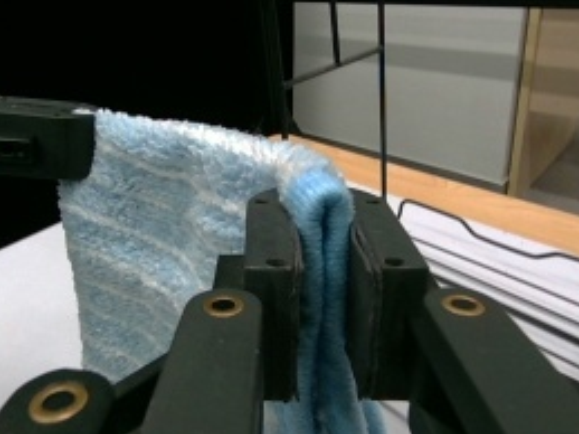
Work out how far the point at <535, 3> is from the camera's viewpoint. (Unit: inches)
39.0 in

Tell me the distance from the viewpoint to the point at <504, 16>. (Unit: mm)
1336 mm

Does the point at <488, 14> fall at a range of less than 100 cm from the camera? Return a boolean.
false

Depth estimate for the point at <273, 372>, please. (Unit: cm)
7.9 cm

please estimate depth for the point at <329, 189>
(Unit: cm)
9.5 cm

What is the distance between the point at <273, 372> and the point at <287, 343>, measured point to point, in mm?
5 mm

